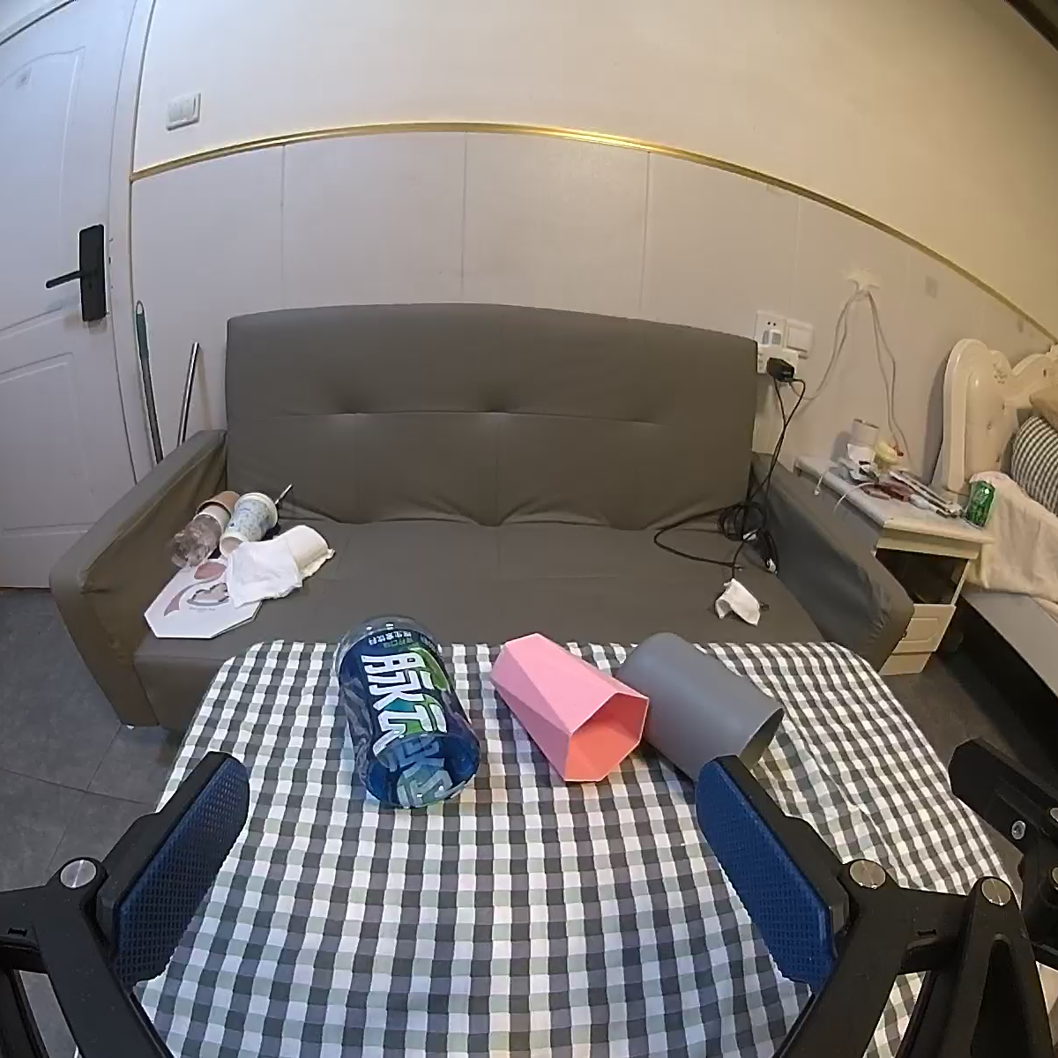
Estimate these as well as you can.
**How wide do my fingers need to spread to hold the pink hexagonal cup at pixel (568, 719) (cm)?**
5.9 cm

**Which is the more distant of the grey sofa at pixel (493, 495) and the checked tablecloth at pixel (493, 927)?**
the grey sofa

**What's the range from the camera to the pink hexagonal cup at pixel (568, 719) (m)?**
0.293 m

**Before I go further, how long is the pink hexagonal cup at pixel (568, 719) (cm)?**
10.4 cm

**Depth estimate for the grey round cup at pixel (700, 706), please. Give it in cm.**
29.9 cm

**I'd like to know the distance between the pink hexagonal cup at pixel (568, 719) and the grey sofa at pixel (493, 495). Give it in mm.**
862 mm

